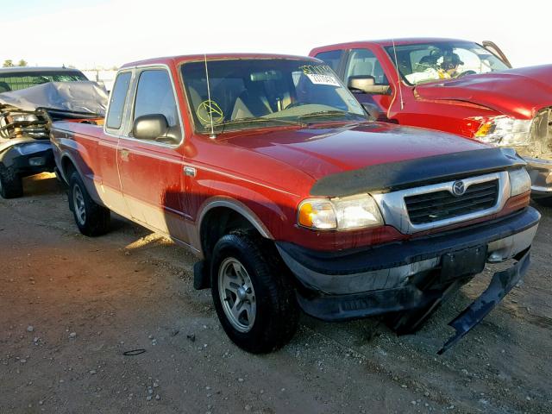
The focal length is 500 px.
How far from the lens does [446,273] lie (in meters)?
2.77

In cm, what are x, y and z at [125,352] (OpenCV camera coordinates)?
(-103, 99, 343)

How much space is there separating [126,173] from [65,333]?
153 cm

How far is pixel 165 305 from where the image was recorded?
162 inches

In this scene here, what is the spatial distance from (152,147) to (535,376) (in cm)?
314

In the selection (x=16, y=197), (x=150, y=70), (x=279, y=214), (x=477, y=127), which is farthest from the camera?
(x=16, y=197)

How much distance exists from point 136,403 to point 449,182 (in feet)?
7.21

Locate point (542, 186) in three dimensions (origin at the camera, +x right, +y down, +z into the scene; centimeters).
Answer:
(278, -21, 525)

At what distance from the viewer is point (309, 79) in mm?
4395

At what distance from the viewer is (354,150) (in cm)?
307

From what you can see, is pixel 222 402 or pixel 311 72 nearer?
pixel 222 402

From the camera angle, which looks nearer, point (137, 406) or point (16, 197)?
point (137, 406)

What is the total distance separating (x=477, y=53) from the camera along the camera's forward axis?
6.98 meters

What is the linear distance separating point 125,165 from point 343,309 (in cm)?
271

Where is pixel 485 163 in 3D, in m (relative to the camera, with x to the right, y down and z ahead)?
(1.27, -0.26, 3.05)

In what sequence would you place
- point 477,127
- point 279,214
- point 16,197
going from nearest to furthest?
1. point 279,214
2. point 477,127
3. point 16,197

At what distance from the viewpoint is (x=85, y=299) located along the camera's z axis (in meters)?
4.28

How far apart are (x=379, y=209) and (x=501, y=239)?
0.87 m

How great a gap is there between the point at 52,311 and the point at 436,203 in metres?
3.10

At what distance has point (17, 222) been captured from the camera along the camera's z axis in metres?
6.89

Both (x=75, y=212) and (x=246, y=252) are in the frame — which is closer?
(x=246, y=252)

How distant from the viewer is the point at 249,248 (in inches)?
120

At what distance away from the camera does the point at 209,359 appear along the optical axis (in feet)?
10.8
